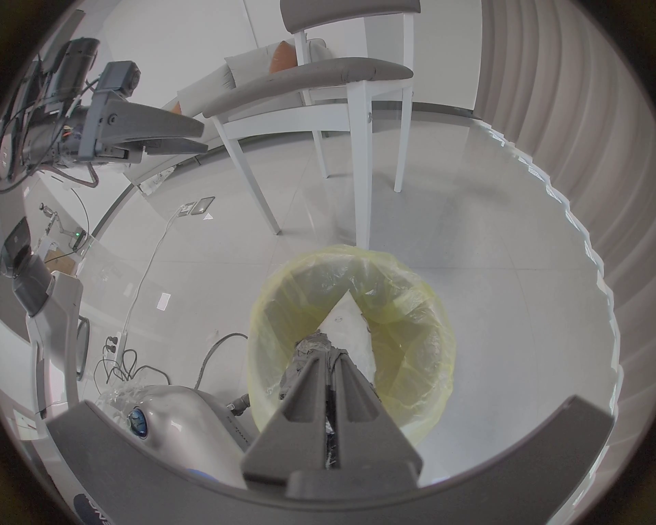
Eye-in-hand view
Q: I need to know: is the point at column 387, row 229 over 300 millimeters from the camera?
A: Yes.
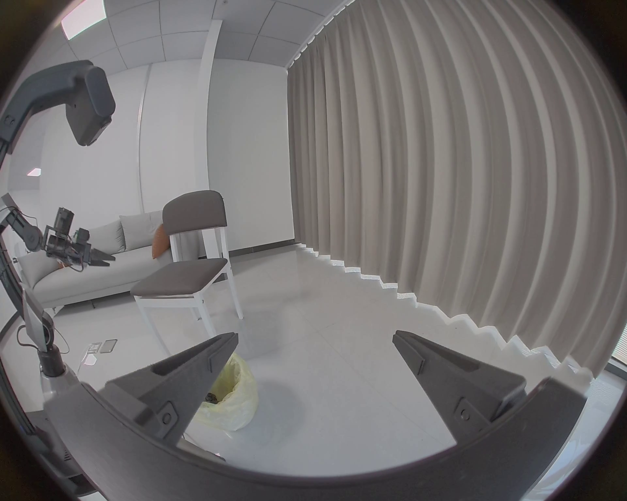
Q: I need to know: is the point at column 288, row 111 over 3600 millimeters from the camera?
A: No.
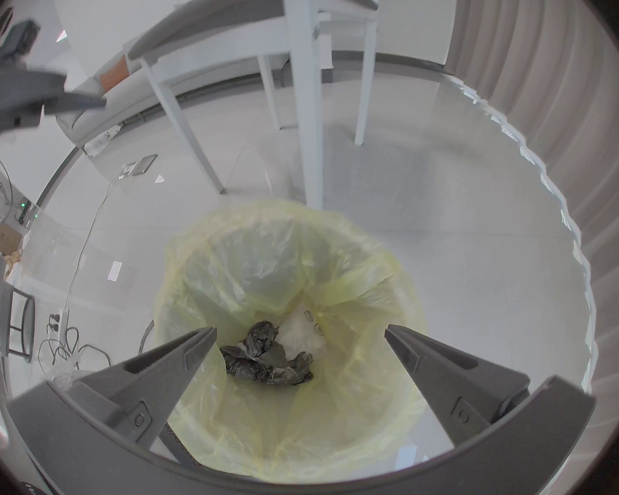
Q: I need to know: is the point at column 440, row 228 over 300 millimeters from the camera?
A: Yes.
